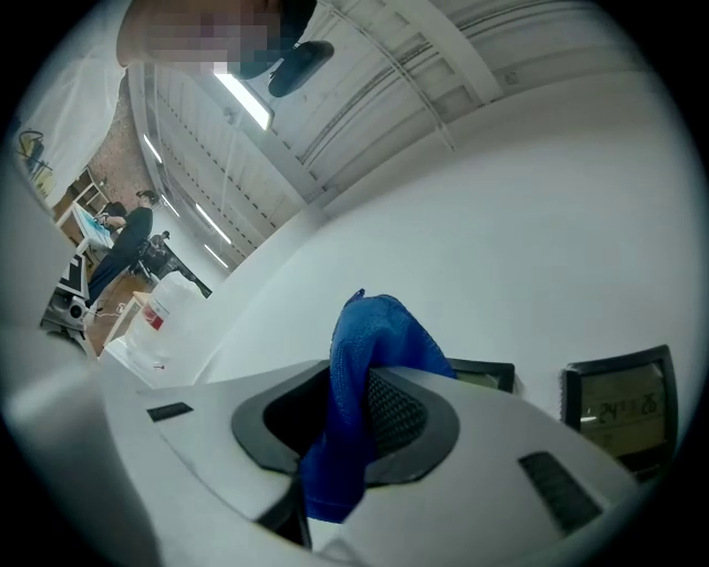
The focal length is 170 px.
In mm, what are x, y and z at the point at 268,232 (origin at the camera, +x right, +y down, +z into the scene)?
(-1443, -812, 2551)

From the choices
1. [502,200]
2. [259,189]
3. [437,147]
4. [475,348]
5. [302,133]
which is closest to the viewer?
[475,348]

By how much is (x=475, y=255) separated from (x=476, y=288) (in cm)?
5.3

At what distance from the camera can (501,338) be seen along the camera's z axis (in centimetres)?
10.2

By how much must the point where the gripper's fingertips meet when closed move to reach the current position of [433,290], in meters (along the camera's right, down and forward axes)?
(0.098, -0.041, 0.077)

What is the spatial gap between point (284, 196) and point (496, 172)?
229.3cm

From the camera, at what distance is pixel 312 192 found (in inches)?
64.66

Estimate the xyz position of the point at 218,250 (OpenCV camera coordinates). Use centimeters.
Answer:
(-367.4, -80.3, 374.2)

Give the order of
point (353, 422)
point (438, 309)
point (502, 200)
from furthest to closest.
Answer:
point (502, 200), point (438, 309), point (353, 422)

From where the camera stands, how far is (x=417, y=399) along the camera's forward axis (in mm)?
63

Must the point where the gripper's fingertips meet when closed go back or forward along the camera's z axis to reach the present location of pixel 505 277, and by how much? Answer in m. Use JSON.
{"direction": "forward", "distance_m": 0.024}

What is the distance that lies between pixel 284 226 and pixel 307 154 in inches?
33.85

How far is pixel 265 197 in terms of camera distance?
211.8 cm

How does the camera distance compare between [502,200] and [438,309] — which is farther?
[502,200]

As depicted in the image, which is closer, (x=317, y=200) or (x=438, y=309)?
(x=438, y=309)

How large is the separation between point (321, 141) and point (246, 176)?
1.42 metres

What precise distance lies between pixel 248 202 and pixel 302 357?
2992 mm

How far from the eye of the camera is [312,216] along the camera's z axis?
1.46 meters

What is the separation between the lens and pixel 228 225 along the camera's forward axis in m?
2.98

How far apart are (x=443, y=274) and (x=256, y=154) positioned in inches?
80.18

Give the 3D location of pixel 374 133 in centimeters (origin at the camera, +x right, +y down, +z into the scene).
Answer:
(15.9, -118.4, 108.3)

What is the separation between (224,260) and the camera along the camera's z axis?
384.5cm

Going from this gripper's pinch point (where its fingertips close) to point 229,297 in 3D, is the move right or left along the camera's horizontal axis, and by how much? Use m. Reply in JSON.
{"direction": "left", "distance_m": 0.863}

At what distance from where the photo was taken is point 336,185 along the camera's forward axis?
161.9 centimetres

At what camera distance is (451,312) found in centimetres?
15.0

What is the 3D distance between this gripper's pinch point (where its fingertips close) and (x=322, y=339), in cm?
16.2

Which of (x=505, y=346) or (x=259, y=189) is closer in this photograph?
(x=505, y=346)
